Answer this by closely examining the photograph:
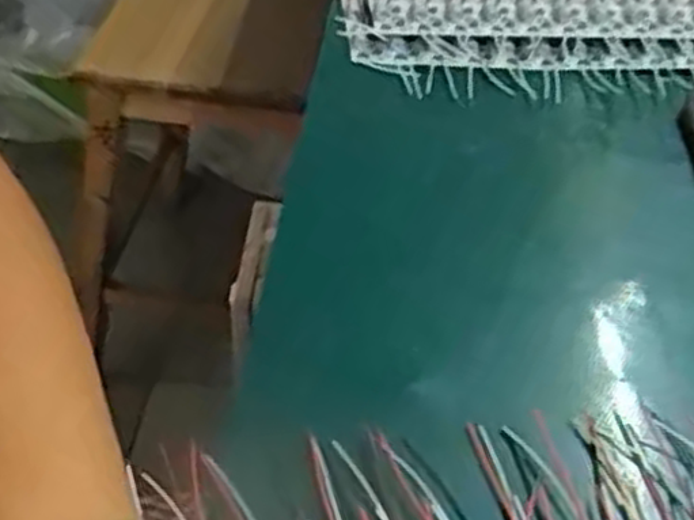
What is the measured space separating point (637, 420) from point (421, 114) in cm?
22.9

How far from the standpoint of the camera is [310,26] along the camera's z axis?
4.060 ft

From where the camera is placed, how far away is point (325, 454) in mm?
351

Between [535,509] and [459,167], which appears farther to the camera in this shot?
[459,167]

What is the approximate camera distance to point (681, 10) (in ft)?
1.971

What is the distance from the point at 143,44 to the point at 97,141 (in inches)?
24.88

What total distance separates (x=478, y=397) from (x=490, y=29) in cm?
27.4

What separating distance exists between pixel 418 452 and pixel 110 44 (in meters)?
1.381

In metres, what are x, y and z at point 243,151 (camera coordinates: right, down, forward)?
(-0.160, -0.164, 1.428)

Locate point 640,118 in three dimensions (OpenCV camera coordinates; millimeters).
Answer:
(165, -78, 541)

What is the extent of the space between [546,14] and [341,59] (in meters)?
0.131

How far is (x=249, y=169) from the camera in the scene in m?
1.438

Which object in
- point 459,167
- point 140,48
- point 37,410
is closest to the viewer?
point 37,410

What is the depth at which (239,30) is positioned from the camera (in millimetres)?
1376

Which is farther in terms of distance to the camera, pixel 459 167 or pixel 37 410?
pixel 459 167

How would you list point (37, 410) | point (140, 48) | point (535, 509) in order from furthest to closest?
point (140, 48) → point (535, 509) → point (37, 410)

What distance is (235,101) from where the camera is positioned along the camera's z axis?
0.912 m

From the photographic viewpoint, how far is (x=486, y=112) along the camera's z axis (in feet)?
1.748

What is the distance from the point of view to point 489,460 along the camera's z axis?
35.9 cm

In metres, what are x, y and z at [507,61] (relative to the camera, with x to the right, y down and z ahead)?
(0.095, -0.117, 0.570)

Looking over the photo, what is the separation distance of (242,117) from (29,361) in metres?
0.639

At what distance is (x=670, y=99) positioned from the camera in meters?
0.556

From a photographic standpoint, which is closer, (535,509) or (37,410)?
(37,410)
